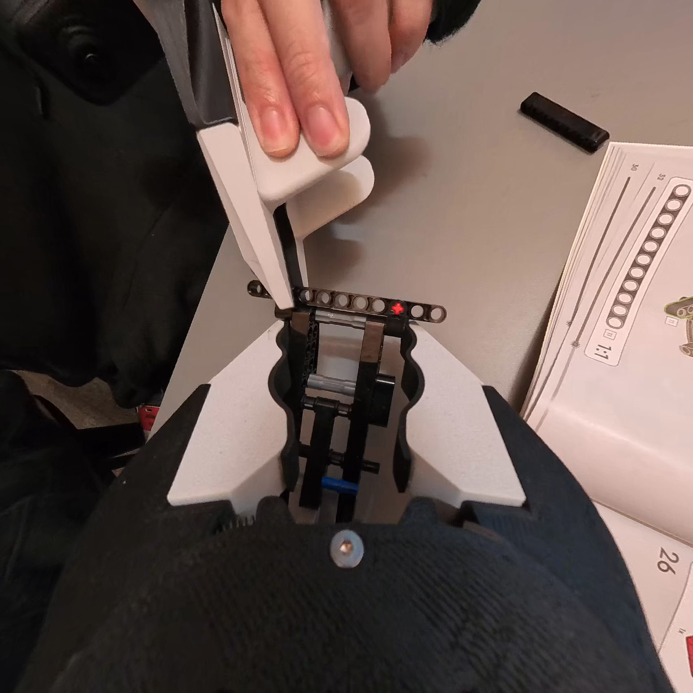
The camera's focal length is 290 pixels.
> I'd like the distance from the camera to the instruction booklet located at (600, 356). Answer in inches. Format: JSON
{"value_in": 5.4}
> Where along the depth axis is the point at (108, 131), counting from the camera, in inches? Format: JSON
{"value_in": 8.5}
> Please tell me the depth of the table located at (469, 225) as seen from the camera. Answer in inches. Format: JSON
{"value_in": 7.3}
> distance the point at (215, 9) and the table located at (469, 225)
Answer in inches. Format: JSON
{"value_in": 6.1}
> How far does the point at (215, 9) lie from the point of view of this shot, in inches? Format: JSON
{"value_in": 3.8}
